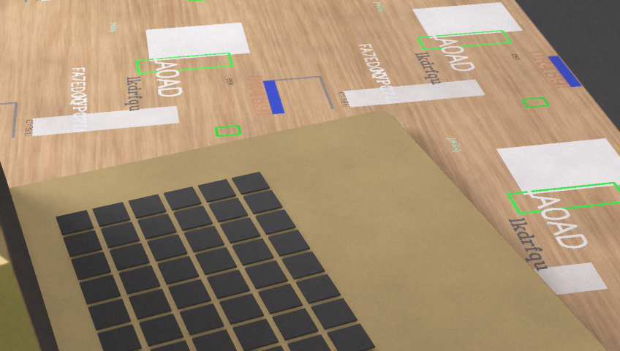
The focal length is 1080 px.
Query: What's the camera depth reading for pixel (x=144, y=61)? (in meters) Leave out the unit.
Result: 0.723
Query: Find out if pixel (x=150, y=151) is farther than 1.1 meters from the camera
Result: no
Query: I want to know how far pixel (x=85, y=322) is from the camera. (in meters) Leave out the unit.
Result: 0.488
